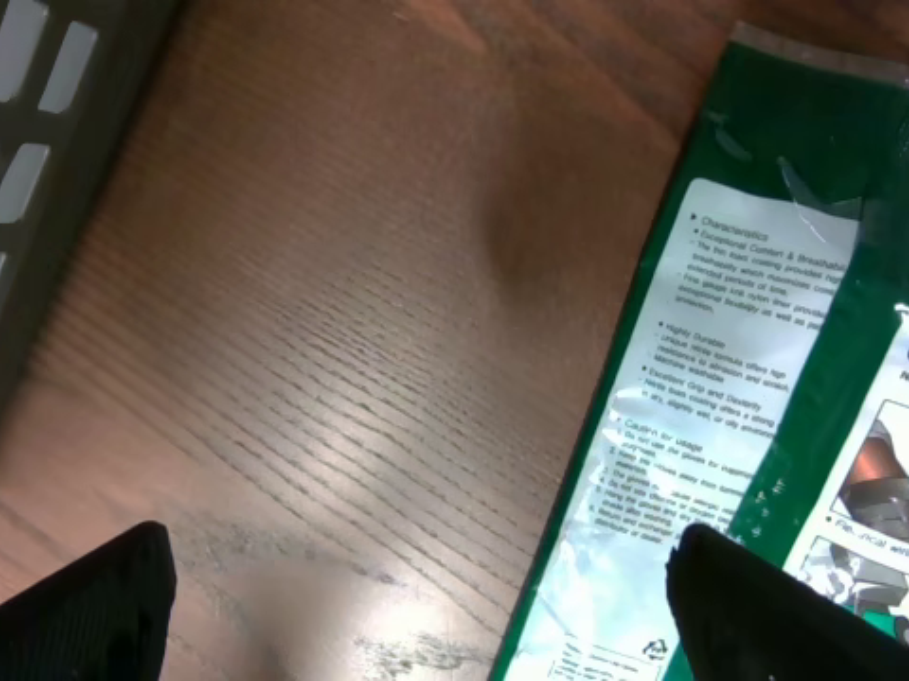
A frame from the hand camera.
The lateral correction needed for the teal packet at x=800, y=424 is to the right.
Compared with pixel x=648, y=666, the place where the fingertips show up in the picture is higher.
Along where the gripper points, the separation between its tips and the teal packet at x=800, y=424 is 0.09 m.
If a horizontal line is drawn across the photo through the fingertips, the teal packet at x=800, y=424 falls above it.
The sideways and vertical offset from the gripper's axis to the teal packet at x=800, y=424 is 0.12 m to the right and 0.03 m down.
